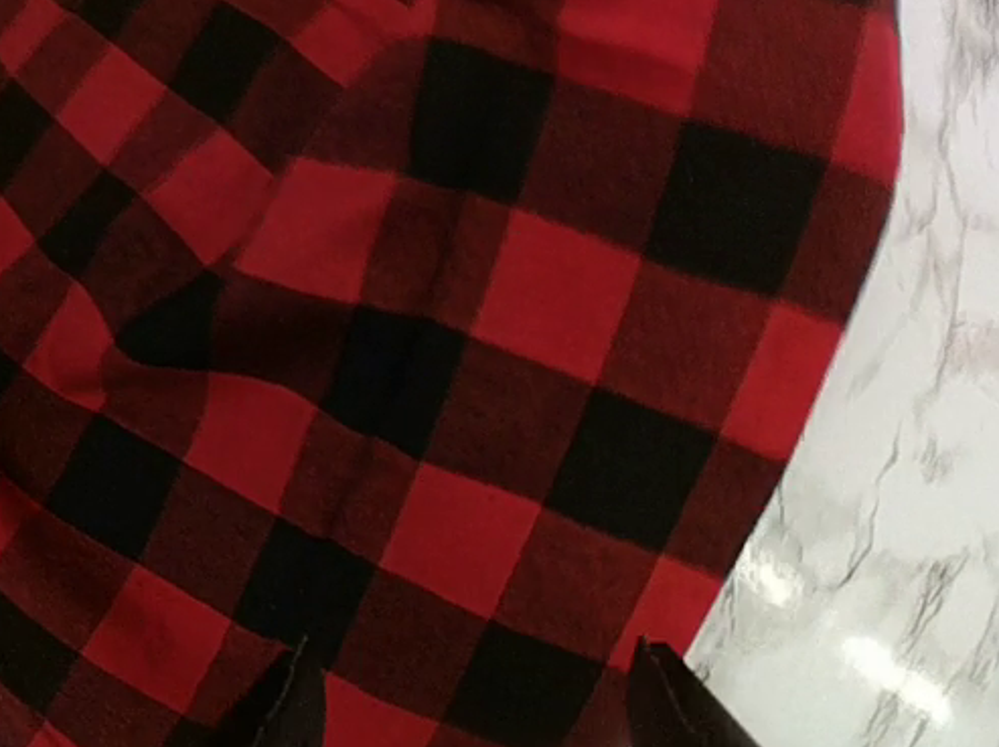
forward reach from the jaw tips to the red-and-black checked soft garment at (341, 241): 137 millimetres
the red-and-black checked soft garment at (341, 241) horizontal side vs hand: Left
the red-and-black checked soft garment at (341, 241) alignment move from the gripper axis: 41 millimetres left / 24 millimetres up
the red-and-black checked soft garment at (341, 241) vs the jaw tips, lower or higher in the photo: Higher
